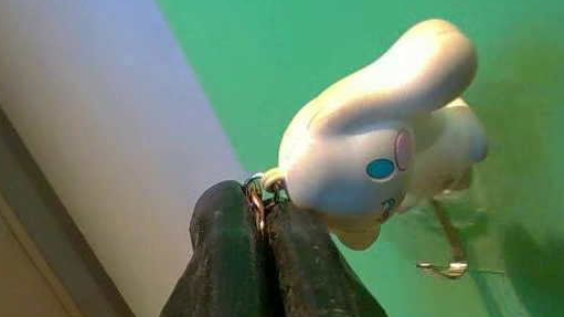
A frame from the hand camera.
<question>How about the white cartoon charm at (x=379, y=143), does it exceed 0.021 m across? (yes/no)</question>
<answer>yes</answer>
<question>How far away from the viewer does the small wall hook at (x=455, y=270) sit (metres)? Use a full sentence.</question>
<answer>From where the picture was taken, the small wall hook at (x=455, y=270) is about 0.127 m away.</answer>
